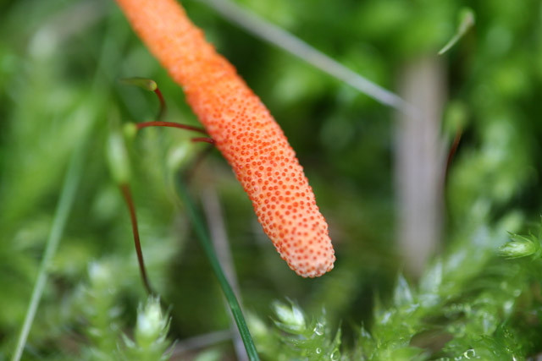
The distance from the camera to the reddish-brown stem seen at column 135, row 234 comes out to 2 inches.
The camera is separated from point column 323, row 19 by 3 inches.
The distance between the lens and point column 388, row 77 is 3 inches.
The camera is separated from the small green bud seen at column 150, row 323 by 2 inches.
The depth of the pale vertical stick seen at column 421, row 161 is 3 inches.
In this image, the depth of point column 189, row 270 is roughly 3 inches.
